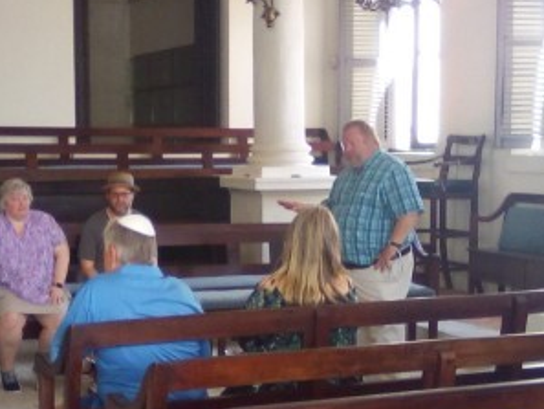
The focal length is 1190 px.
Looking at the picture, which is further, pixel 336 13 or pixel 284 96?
pixel 336 13

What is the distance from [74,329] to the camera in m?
3.46

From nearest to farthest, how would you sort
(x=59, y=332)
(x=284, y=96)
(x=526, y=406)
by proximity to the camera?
(x=526, y=406), (x=59, y=332), (x=284, y=96)

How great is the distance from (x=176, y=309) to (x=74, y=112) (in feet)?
25.3

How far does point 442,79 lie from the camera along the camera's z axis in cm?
1019

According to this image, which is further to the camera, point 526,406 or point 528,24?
point 528,24

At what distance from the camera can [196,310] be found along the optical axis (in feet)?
12.6

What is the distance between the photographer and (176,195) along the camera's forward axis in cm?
952

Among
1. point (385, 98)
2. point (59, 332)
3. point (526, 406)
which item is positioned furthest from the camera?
point (385, 98)

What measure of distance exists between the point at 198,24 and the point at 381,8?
349 cm

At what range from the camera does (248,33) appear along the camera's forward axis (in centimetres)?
1169

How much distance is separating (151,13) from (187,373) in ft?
32.6

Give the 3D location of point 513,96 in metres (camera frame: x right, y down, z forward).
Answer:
(1.90, -0.85, 9.47)

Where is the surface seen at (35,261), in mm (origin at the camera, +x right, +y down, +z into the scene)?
(-1268, 304, 6345)

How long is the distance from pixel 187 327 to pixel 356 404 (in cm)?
120

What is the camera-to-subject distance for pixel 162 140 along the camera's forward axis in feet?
34.9

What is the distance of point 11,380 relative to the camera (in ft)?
20.2

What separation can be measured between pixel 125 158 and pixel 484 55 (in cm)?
303

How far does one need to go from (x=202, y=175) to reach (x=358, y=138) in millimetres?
4075

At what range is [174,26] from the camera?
40.5 ft

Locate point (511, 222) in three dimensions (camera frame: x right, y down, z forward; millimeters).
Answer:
(1763, 136, 8841)

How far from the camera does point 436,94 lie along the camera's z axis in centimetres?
1065

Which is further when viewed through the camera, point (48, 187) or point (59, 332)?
point (48, 187)
